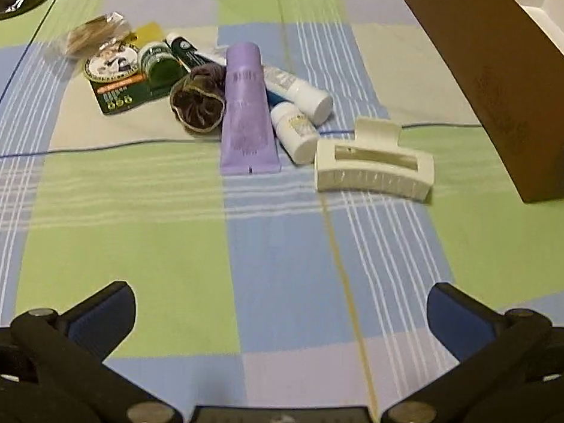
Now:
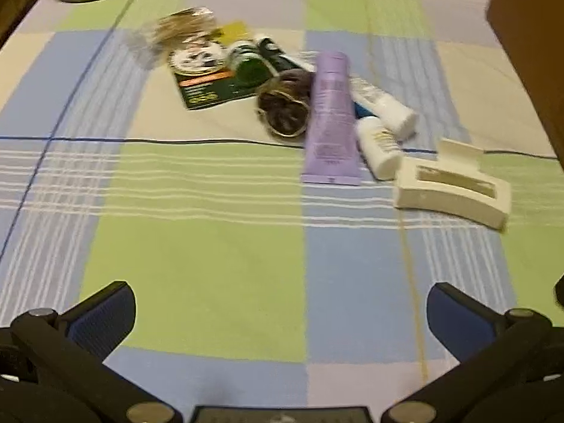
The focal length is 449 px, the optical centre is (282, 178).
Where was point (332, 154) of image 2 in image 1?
[249, 144]
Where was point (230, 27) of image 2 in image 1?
[143, 30]
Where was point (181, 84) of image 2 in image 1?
[97, 91]
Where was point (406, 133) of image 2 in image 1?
[322, 116]
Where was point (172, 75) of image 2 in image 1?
[89, 83]
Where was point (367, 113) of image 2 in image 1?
[280, 100]
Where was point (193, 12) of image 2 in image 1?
[106, 19]
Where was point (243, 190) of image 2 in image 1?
[163, 189]
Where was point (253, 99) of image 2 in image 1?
[168, 98]
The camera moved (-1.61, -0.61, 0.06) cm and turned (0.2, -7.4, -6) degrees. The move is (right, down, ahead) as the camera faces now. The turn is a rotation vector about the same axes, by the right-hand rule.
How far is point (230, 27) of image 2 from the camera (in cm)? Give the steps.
In image 1: (143, 30)
Lens distortion: too large to triangulate
Estimated depth ≈ 43.7 cm
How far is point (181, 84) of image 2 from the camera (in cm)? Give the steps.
In image 1: (97, 91)
Lens distortion: too large to triangulate
Estimated depth ≈ 38.7 cm
